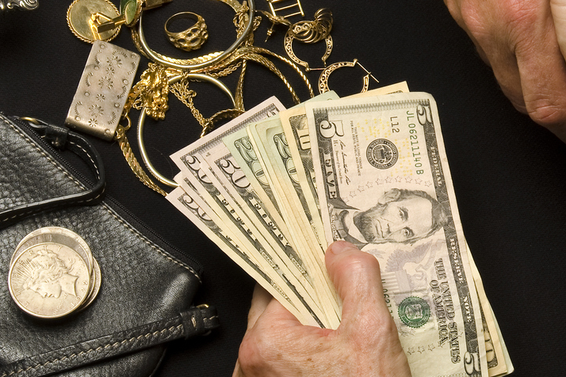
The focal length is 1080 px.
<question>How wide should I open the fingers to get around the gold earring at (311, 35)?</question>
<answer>Roughly 1.0 inches.</answer>
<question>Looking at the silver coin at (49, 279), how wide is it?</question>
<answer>Roughly 1.5 inches.</answer>
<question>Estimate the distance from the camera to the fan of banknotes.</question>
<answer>Roughly 21.8 inches.</answer>
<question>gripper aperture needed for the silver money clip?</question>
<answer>Roughly 1.0 inches.</answer>
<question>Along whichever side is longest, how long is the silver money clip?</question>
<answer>Roughly 1.9 inches.</answer>
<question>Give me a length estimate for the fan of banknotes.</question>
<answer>Roughly 7.4 inches.</answer>
